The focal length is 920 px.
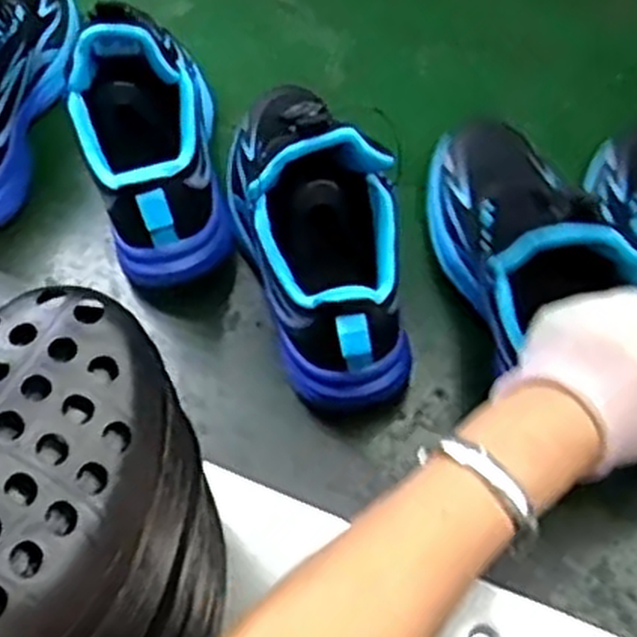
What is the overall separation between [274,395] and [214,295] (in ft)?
0.30

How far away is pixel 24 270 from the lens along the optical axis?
2.095ft

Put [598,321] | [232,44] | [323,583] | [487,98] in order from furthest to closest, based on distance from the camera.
[232,44] → [487,98] → [598,321] → [323,583]

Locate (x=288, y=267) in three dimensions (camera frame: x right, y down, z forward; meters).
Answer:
(-0.017, -0.029, 0.521)

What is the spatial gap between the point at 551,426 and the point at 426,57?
409mm

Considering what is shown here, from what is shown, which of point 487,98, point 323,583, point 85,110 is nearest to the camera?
point 323,583

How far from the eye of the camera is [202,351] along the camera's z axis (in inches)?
23.48

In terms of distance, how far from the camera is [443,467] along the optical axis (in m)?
0.38

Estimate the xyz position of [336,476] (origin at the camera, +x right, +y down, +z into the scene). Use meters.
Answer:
(0.011, 0.094, 0.544)

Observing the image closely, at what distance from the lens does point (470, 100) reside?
66.4 centimetres

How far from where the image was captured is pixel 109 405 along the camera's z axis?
1.087 ft

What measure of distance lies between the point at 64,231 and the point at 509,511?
399 millimetres

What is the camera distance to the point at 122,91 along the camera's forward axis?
1.968ft

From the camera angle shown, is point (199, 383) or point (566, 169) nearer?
point (199, 383)

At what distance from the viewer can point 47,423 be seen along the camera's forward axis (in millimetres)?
320

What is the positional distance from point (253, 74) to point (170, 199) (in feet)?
0.76

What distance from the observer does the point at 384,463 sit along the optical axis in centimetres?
55.7

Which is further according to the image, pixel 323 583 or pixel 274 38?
pixel 274 38

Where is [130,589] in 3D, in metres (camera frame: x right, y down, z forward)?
(-0.068, 0.099, 0.335)

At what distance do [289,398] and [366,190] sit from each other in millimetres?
136

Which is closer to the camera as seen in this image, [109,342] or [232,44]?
[109,342]

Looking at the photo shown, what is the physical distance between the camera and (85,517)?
31.6 cm

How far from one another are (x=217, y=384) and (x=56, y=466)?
0.27 m
